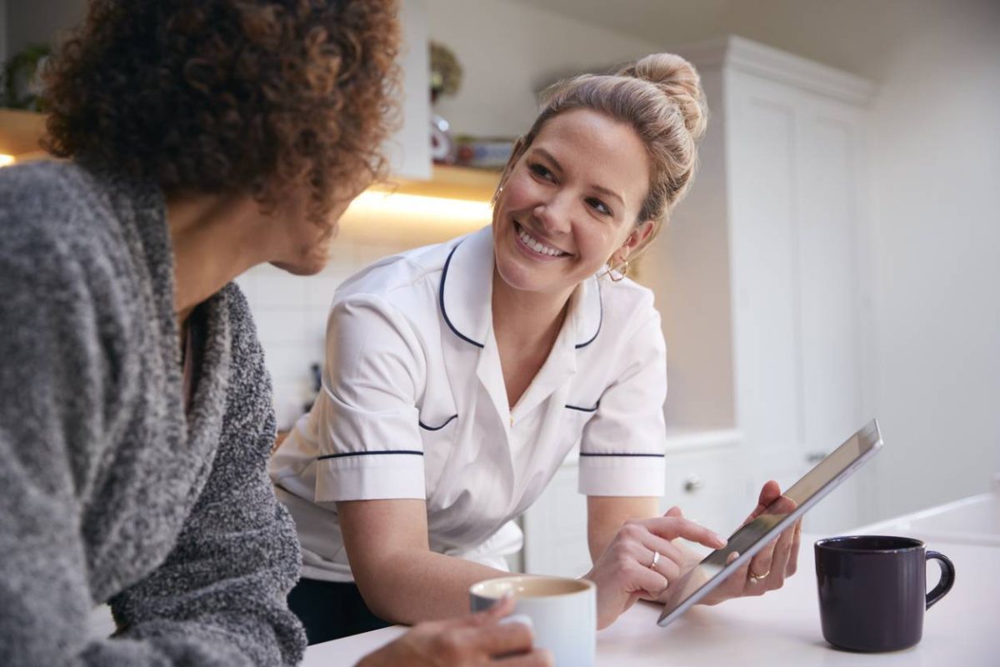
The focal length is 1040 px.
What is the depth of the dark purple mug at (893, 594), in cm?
94.3
